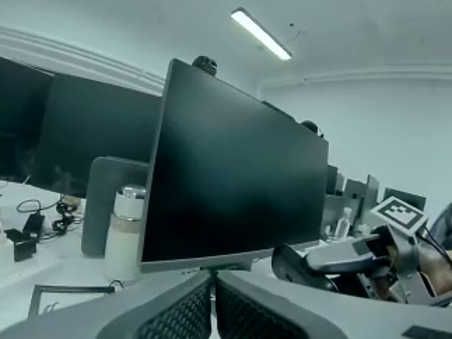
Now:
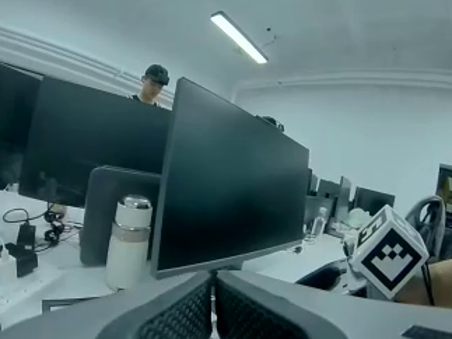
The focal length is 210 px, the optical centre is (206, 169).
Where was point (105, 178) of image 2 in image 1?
[107, 168]
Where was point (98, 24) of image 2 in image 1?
[120, 26]
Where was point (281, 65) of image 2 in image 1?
[306, 60]
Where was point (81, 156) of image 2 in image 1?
[91, 148]
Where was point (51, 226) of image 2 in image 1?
[61, 216]
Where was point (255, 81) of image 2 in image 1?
[279, 79]
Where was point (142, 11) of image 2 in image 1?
[162, 12]
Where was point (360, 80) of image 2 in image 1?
[388, 75]
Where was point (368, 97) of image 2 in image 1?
[397, 92]
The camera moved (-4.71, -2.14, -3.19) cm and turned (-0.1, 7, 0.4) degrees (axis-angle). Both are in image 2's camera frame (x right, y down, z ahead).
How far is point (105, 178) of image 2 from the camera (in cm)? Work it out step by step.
Match in image 1: (107, 168)
Lens distortion: too large to triangulate
Depth ≈ 45.1 cm
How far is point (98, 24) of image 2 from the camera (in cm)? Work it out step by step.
Match in image 1: (120, 26)
Lens distortion: too large to triangulate
Depth ≈ 250.1 cm
